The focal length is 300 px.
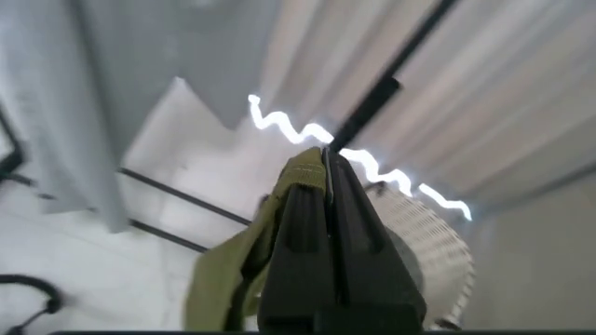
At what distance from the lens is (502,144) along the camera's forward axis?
114.8 centimetres

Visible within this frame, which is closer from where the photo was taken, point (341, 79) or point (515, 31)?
point (515, 31)

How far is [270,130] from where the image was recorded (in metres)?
1.34

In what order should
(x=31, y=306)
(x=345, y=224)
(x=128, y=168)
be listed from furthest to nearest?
1. (x=128, y=168)
2. (x=31, y=306)
3. (x=345, y=224)

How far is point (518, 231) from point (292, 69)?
110.8 centimetres

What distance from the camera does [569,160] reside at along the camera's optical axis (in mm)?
1093

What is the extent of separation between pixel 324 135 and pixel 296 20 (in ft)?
1.72

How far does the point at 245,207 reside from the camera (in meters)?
1.08

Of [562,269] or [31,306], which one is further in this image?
[562,269]

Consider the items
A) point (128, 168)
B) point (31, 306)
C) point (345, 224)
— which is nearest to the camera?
point (345, 224)

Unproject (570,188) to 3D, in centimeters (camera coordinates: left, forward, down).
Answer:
(-100.0, 108.9, 8.3)

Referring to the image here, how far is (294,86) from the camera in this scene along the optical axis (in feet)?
4.16

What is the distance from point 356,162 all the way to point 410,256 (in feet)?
2.03

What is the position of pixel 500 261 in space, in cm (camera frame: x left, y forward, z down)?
(-80.9, 118.5, 37.9)

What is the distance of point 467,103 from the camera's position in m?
1.08

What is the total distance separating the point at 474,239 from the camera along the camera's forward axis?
1.33 metres

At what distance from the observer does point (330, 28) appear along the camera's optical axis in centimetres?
105.9

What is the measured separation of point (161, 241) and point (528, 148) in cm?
133.4

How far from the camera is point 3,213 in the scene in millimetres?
773

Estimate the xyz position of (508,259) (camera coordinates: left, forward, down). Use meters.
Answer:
(-0.828, 1.164, 0.365)

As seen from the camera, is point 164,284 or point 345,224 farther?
point 164,284

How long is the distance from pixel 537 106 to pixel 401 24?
1.752 feet

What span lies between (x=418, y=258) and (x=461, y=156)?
600mm
